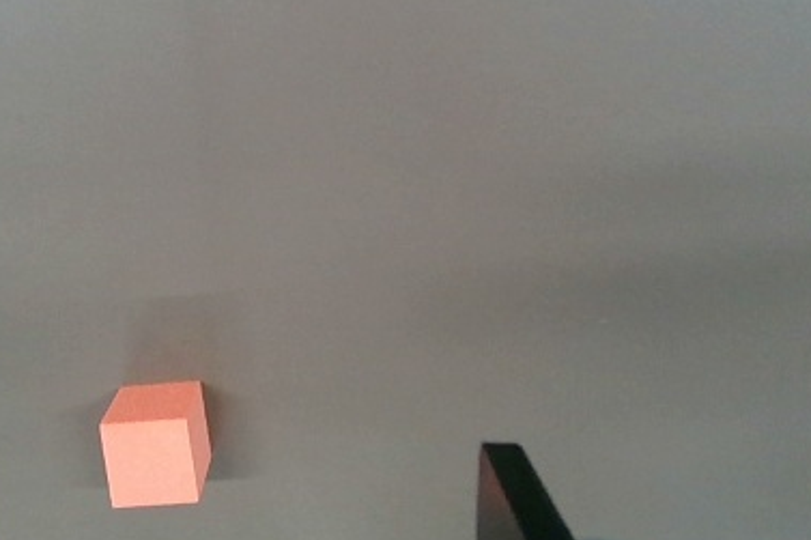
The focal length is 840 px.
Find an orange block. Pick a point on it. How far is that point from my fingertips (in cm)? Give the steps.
Where the fingertips would meet: pixel (241, 457), depth ≈ 16.4 cm
Orange block: pixel (153, 429), depth ≈ 55.3 cm
Ahead = object depth − fingertip depth = 55.3 − 16.4 = 38.9 cm
Right of the fingertips ≈ -8.4 cm
Down from the fingertips ≈ 12.4 cm
Total distance = √(ahead² + right² + down²) = √(38.9² + (-8.4)² + 12.4²) = 41.7 cm
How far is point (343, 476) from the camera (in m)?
0.625
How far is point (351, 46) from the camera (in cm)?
56.3
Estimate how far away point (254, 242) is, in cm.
59.2
